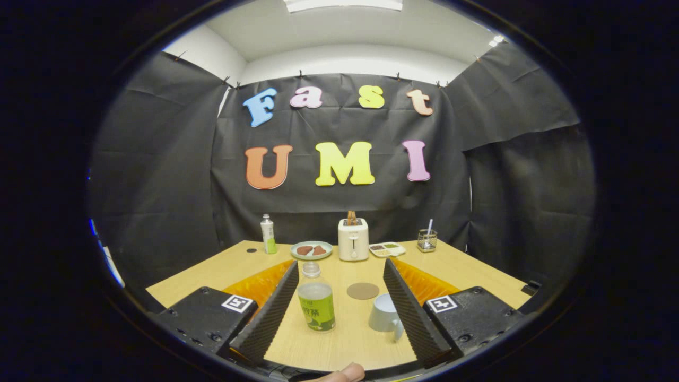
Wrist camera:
quick check: the spot at column 347, row 103 or the coaster @ column 363, row 291 closer to cam?
(a) the coaster @ column 363, row 291
(b) the spot at column 347, row 103
a
Compute the depth of the green-labelled bottle @ column 316, row 300 in camera coordinates.
(a) 8.1 cm
(b) 13.0 cm
(c) 20.9 cm
(d) 33.7 cm
c
Which is nearer to us in this shot, the cup @ column 385, row 314 or the spot at column 235, row 268?
(a) the cup @ column 385, row 314
(b) the spot at column 235, row 268
a
Estimate the distance that separates the green-labelled bottle @ column 316, row 300 and the spot at column 311, row 187.
(a) 150.5 cm
(b) 79.0 cm
(c) 546.4 cm
(d) 286.7 cm
b
The spot at column 263, row 184 is how far from the camera?
(a) 92.2 cm
(b) 212.8 cm
(c) 140.1 cm
a
Kindly provide the distance between the cup @ column 385, row 314 and the coaster @ column 363, row 291.
(a) 7.3 cm
(b) 19.7 cm
(c) 32.4 cm
(d) 12.0 cm
b
Tell me the distance from the camera to the spot at column 458, row 103.
(a) 89.6 cm
(b) 395.3 cm
(c) 188.2 cm
a
From the viewpoint of this shot, is the spot at column 325, row 121 under 60 cm away?
(a) Yes
(b) No
b
